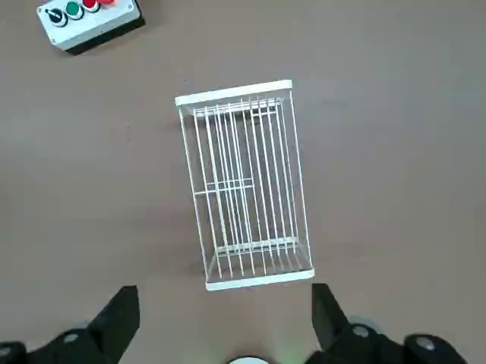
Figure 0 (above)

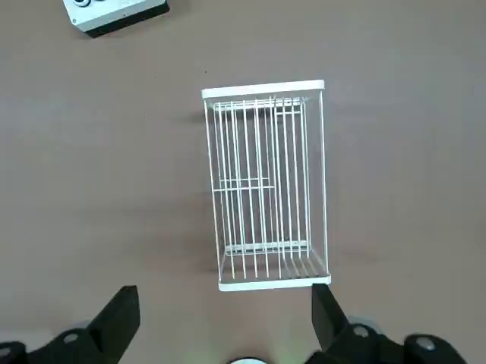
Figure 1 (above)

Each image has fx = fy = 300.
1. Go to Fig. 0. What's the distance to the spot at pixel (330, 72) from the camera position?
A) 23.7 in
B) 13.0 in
A
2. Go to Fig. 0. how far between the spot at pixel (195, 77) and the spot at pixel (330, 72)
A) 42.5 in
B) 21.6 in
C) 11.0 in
C
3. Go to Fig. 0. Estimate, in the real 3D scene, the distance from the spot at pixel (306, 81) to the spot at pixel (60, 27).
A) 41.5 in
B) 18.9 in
B
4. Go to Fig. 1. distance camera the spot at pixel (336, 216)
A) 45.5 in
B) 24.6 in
B
